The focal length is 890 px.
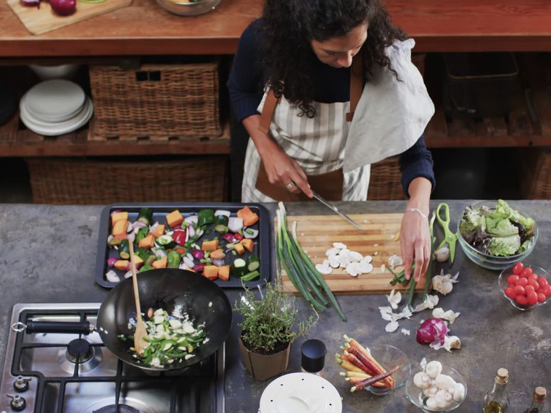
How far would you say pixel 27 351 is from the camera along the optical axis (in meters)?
2.45

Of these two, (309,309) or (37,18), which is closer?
(309,309)

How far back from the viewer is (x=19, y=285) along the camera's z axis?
104 inches

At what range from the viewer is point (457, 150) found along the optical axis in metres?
4.11

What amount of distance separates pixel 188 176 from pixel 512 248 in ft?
6.14

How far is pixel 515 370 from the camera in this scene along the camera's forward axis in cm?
242

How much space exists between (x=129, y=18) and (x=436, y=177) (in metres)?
1.59

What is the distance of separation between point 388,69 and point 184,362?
1010 mm

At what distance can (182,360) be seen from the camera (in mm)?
2333

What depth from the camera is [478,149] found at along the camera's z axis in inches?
162

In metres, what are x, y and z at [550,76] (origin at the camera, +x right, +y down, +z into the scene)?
(1.27, -0.60, 4.05)

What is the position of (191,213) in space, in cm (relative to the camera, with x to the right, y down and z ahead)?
(-27, 2, 285)

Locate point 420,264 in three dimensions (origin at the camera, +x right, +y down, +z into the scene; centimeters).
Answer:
(42, 17, 253)

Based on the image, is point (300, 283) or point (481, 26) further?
point (481, 26)

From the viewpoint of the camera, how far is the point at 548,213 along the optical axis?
2856 millimetres

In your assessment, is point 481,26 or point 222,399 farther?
point 481,26

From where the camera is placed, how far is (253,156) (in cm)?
309

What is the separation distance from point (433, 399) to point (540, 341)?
410 millimetres

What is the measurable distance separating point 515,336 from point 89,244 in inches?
51.5

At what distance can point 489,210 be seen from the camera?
8.99ft

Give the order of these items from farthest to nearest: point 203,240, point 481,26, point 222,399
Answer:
point 481,26, point 203,240, point 222,399

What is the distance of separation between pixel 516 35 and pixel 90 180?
199 cm

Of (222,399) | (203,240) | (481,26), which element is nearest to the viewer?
(222,399)
